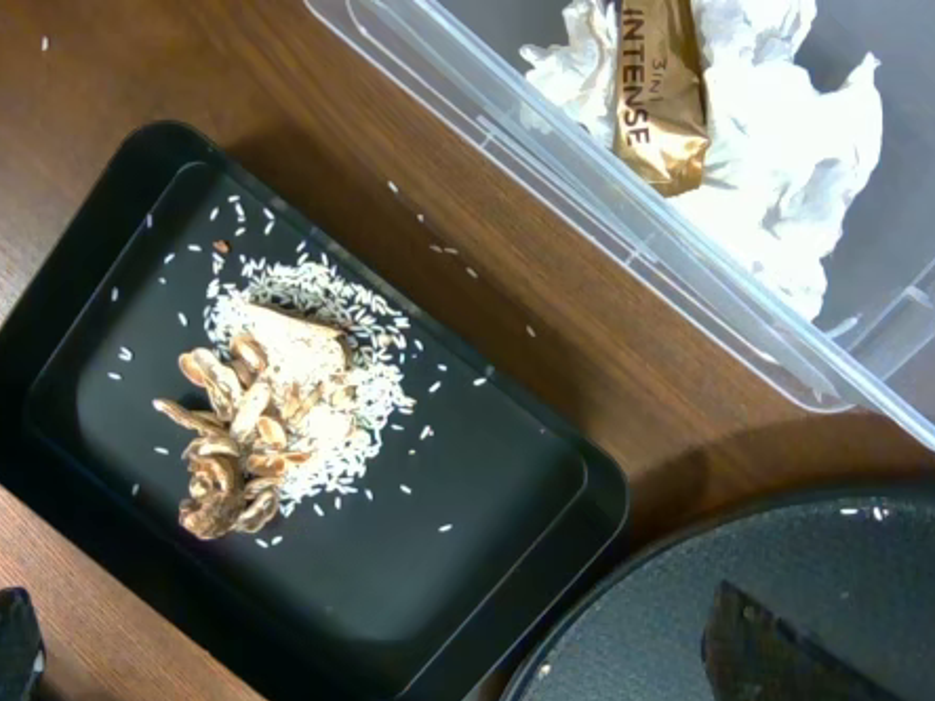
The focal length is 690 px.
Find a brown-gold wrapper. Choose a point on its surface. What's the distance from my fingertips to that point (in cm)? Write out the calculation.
Where the fingertips would meet: pixel (371, 623), depth ≈ 9.5 cm
Brown-gold wrapper: pixel (655, 85), depth ≈ 27.4 cm
Ahead = object depth - fingertip depth = 27.4 - 9.5 = 17.9 cm
Right of the fingertips ≈ 11.3 cm
Down from the fingertips ≈ -15.3 cm
Straight-line distance = √(ahead² + right² + down²) = √(17.9² + 11.3² + (-15.3)²) = 26.1 cm
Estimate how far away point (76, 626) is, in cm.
36.7
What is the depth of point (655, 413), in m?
0.32
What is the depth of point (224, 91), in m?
0.33
